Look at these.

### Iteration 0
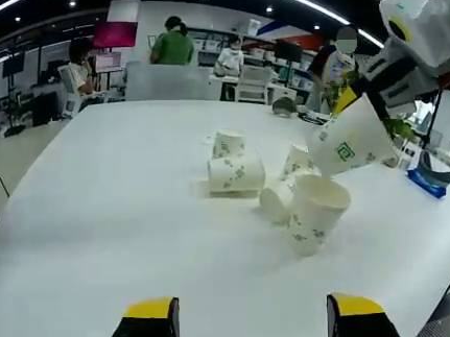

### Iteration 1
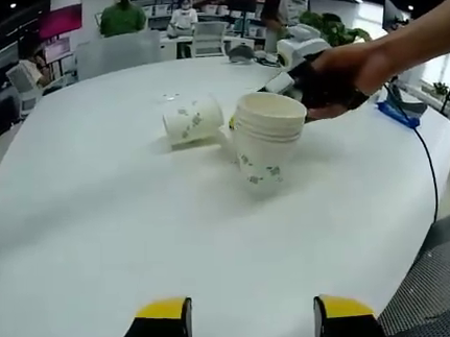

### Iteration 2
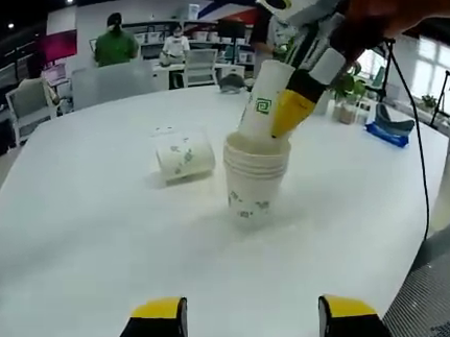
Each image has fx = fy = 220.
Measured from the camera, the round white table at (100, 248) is 23.2cm away.
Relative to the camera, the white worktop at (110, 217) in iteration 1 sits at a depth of 23.0cm.
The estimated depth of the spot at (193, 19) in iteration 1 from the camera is 326.9cm.
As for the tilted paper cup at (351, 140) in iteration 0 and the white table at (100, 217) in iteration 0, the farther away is the white table.
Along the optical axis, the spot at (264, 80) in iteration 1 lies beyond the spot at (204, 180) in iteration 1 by 44.1cm.
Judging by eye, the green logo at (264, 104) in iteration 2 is 20.6cm from the camera.
